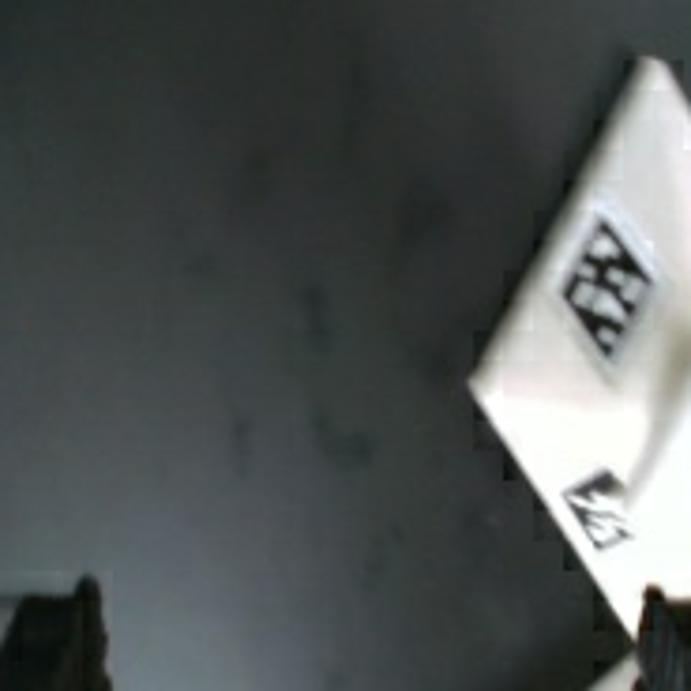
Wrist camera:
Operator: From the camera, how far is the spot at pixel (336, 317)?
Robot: 8.3 inches
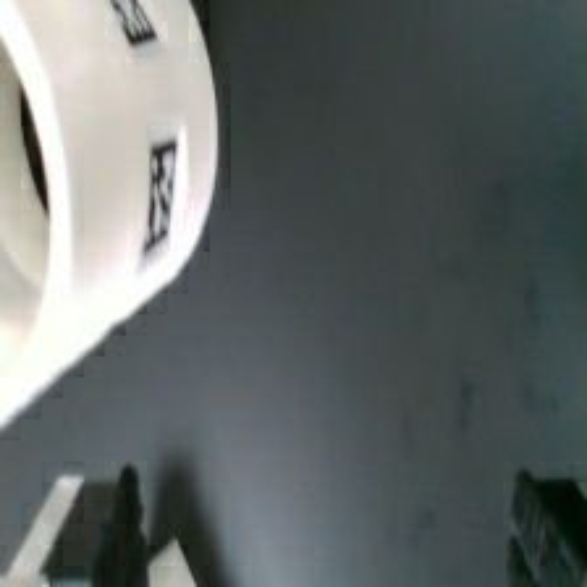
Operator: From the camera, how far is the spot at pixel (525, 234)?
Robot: 7.6 inches
